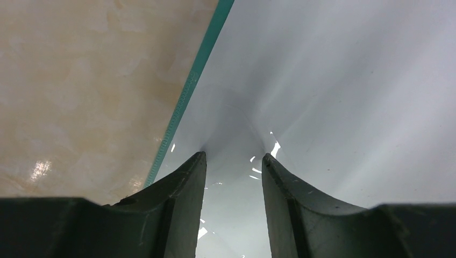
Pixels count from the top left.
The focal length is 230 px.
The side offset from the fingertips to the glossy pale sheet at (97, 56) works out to 72 mm to the left.
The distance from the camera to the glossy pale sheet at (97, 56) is 123 mm.
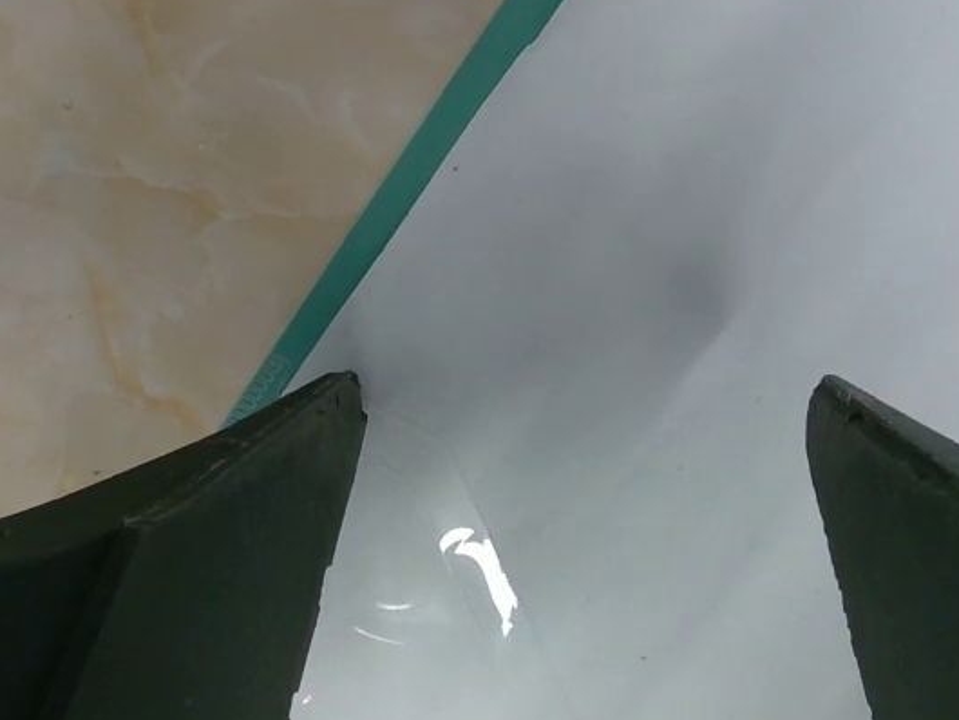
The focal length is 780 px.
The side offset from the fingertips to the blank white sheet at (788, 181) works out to 47 mm to the right.
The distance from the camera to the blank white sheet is 174 mm.
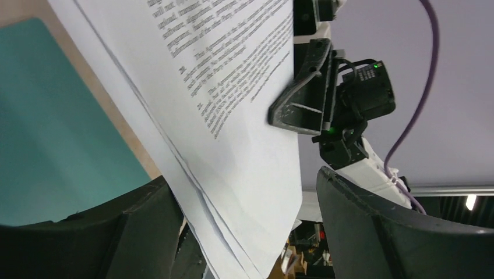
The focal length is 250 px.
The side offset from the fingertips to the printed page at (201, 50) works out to 25 mm to the left.
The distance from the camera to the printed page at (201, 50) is 126 mm.
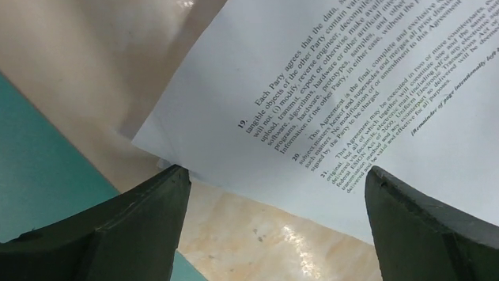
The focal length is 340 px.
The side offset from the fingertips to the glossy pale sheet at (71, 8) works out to 67 mm to the left.
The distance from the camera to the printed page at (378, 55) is 166 mm.
